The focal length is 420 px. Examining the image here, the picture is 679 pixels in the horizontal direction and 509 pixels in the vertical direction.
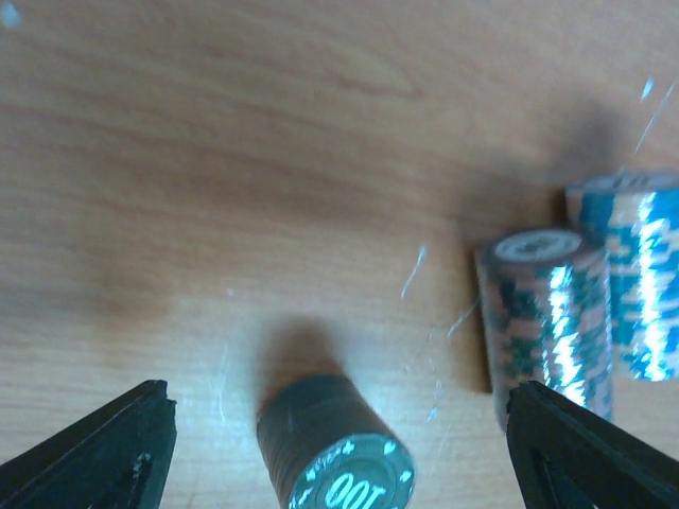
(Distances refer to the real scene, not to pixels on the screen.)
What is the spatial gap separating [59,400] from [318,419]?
2.87 inches

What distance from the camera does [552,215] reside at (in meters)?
0.162

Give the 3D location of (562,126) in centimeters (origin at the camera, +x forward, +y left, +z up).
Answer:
(15.4, -8.5, 4.8)

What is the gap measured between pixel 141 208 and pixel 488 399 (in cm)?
14.8

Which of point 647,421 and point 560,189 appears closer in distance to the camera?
point 560,189

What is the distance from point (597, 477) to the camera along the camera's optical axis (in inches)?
2.48

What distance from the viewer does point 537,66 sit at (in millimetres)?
146

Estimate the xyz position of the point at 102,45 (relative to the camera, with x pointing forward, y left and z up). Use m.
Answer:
(0.102, 0.058, 0.052)

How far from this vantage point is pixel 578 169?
6.35 inches

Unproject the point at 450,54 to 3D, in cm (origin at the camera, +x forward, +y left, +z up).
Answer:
(13.3, -3.7, 6.5)

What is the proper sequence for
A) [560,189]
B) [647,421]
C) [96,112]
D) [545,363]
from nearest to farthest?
[96,112]
[545,363]
[560,189]
[647,421]

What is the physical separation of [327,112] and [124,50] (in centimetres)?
5.5

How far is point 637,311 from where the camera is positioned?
0.458 feet

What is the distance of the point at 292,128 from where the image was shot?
12.2 centimetres

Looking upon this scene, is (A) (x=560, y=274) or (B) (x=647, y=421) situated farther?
(B) (x=647, y=421)

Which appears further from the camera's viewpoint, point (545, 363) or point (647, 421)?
point (647, 421)

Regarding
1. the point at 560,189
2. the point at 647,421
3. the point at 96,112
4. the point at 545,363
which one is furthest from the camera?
the point at 647,421

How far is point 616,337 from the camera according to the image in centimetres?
14.6

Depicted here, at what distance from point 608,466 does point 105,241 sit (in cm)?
11.9

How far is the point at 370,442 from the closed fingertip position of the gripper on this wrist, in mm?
25

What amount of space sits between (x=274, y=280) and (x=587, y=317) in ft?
0.312

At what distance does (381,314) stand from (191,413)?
69 millimetres

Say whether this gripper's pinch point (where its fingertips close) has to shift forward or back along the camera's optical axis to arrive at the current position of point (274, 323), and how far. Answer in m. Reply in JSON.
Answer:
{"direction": "forward", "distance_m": 0.037}

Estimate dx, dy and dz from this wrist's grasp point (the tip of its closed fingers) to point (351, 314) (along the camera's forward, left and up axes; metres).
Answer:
(0.046, -0.004, 0.015)

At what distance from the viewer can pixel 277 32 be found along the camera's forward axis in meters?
0.115

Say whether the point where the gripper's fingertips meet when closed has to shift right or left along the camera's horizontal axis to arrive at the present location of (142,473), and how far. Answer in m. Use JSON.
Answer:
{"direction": "left", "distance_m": 0.040}

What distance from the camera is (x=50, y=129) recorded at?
0.334 ft
